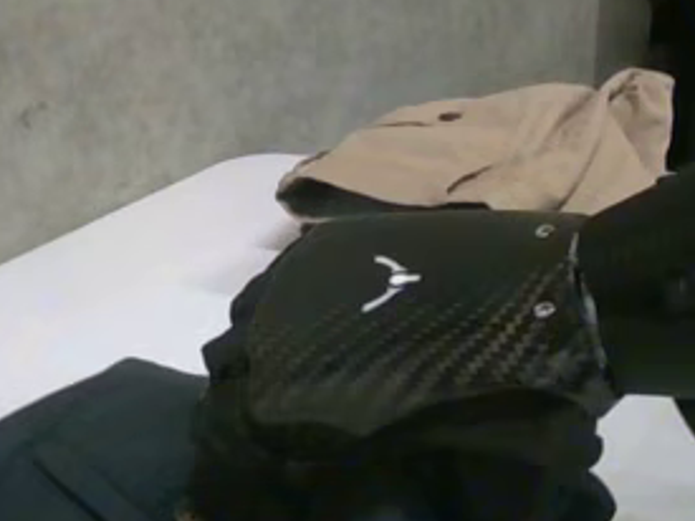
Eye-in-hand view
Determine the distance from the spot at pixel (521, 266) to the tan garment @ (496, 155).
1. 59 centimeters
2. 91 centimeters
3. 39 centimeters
3. 39 centimeters
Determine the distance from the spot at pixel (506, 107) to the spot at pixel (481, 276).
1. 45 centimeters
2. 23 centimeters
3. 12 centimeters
1. 45 centimeters
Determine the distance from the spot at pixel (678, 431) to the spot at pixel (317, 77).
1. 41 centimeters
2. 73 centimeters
2. 73 centimeters
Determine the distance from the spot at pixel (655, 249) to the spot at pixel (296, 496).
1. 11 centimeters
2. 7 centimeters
1. 11 centimeters
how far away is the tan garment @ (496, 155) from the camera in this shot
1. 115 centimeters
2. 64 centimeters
2. 64 centimeters
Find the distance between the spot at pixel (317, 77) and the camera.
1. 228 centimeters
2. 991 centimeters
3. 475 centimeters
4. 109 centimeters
4. 109 centimeters
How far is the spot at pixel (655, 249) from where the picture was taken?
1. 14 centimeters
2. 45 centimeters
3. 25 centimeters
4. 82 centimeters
3. 25 centimeters
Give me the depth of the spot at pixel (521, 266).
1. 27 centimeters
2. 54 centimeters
1. 27 centimeters
